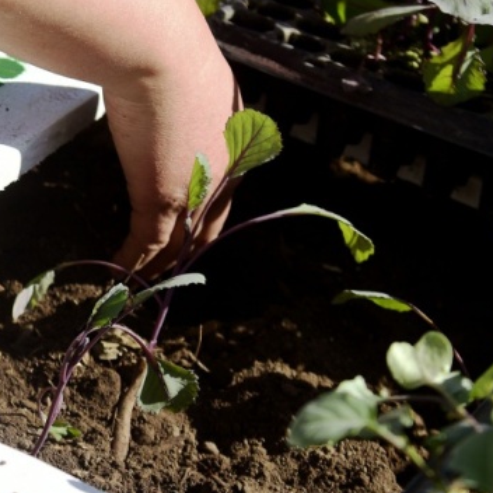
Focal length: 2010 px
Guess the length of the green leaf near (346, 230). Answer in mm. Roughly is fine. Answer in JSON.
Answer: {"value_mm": 47}
